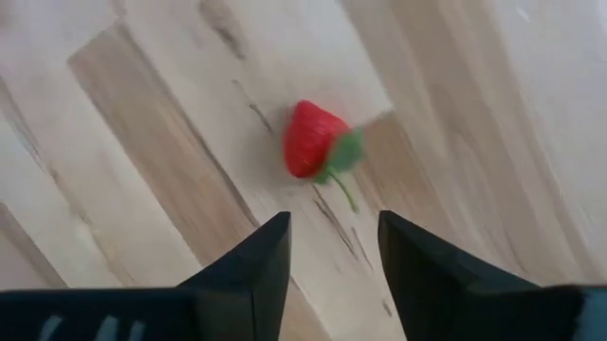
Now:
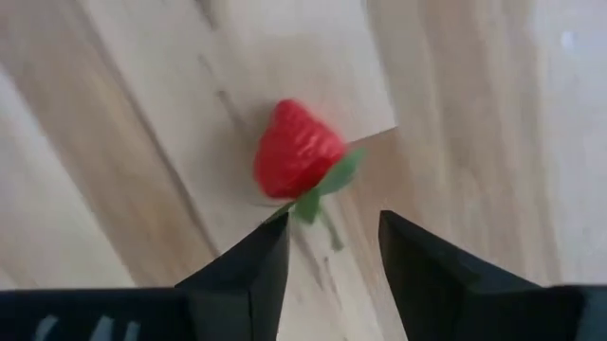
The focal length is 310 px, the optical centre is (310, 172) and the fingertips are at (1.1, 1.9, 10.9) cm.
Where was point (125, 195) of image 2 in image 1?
[187, 193]
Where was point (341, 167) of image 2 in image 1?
[351, 145]
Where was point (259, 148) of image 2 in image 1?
[285, 142]
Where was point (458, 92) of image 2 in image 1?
[438, 72]
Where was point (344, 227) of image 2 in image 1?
[362, 197]
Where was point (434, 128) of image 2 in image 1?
[425, 105]
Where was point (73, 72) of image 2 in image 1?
[143, 104]
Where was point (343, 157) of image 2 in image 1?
[346, 136]
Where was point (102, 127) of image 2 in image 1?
[167, 142]
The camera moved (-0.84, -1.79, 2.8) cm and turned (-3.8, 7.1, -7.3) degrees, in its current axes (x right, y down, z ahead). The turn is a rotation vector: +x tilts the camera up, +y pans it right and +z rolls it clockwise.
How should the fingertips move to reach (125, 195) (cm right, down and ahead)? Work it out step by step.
Same point in image 1: (187, 193)
Lens distortion: small
Without the rotation = (187, 193) rotated by (3.8, -7.1, 7.3) degrees = (140, 154)
Disparity in y = 154 - 195 = -41 px
Pixels from centre = 154 - 172 = -18 px
Depth = (focal length * move down - pixels from centre * move ahead) / disparity = (310 * (-1.79) - (-18) * 2.8) / (-41) = (-554.9 - (-50.4)) / (-41) = -504.5 / (-41) = 12.3 cm
Right of the camera = (x - centre x) * depth / focal length = (125 - 310) * 12.3 / 310 = -7.3 cm
Down from the camera = (y - centre y) * depth / focal length = (195 - 172) * 12.3 / 310 = 0.9 cm
Offset = (right, down, depth) - fingertips = (-7.3, 0.9, 12.3) - (1.1, 1.9, 10.9) = (-8.4, -1.0, 1.4) cm
If I closed now, would that point be between the fingertips? no
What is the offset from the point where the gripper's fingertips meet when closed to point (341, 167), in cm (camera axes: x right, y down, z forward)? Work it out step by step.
Same point in image 1: (351, 145)
Lens distortion: small
Without the rotation = (351, 145) rotated by (3.8, -7.1, 7.3) degrees = (317, 128)
Disparity in y = 128 - 167 = -39 px
Pixels from centre = 128 - 172 = -44 px
Depth = (focal length * move down - pixels from centre * move ahead) / disparity = (310 * (-1.79) - (-44) * 2.8) / (-39) = (-554.9 - (-123.2)) / (-39) = -431.7 / (-39) = 11.1 cm
Right of the camera = (x - centre x) * depth / focal length = (341 - 310) * 11.1 / 310 = 1.1 cm
Down from the camera = (y - centre y) * depth / focal length = (167 - 172) * 11.1 / 310 = -0.2 cm
Offset = (right, down, depth) - fingertips = (1.1, -0.2, 11.1) - (1.1, 1.9, 10.9) = (0.0, -2.1, 0.2) cm
If I closed now, would that point be between the fingertips? no
